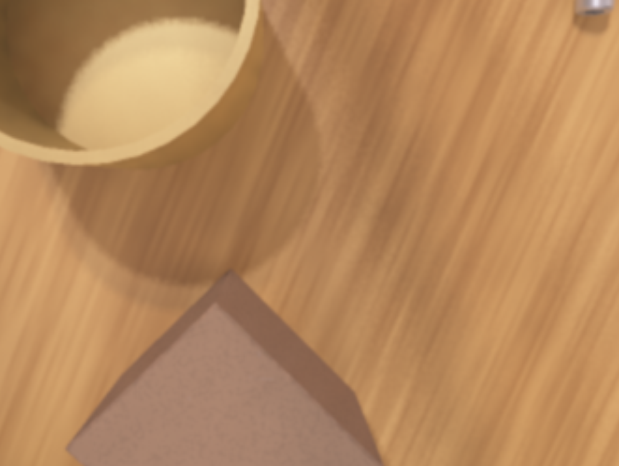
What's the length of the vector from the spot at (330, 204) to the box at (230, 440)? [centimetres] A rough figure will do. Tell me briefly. Looks like 10 centimetres.
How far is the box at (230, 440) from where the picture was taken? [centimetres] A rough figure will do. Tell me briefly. Its depth is about 18 centimetres.
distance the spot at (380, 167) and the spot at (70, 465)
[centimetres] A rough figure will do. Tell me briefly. Approximately 15 centimetres.
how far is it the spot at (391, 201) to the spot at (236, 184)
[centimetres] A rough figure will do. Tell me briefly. Looks like 5 centimetres.
